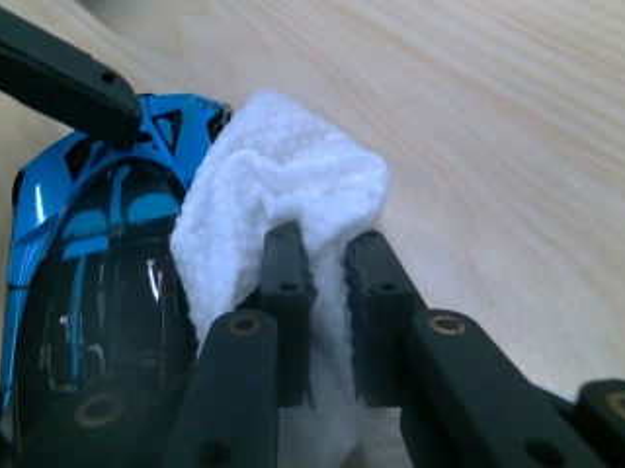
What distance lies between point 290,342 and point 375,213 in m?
0.030

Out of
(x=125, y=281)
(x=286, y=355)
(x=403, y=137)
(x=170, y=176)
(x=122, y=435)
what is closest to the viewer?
(x=122, y=435)

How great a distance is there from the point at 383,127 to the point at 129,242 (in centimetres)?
8.2

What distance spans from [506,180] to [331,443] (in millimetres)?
83

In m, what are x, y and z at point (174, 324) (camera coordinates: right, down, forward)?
(-0.026, 0.017, 0.079)

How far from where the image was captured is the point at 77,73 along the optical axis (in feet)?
0.313

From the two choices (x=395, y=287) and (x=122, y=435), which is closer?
(x=122, y=435)

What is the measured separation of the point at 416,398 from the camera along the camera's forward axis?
0.065m

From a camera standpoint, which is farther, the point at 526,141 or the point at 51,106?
the point at 526,141

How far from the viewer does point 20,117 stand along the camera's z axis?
0.535 ft

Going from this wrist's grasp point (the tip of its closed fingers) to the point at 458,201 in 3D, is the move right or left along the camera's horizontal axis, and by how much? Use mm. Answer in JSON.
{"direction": "right", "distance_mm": 39}

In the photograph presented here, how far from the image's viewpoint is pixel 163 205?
102 mm

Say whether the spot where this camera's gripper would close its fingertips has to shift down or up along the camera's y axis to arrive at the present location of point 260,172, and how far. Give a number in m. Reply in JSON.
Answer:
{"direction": "up", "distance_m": 0.019}

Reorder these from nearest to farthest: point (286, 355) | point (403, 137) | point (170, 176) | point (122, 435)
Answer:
1. point (122, 435)
2. point (286, 355)
3. point (170, 176)
4. point (403, 137)

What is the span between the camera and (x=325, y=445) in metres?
0.083

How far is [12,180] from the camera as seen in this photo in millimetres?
150

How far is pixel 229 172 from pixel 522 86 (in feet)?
0.318

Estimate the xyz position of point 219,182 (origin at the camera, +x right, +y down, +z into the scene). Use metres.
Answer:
(-0.019, -0.010, 0.084)

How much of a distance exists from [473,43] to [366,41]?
0.114 ft

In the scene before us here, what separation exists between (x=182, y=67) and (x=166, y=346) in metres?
0.120

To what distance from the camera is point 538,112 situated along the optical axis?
127mm

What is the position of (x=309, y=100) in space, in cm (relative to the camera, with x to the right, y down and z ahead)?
(-0.1, -4.5, 14.2)

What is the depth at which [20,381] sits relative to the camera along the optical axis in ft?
0.285

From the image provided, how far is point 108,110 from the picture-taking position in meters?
0.101

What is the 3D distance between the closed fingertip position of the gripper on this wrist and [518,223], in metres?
0.053

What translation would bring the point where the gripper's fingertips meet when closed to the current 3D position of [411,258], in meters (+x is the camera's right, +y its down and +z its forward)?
(0.025, 0.000, 0.003)

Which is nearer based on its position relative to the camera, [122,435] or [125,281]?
[122,435]
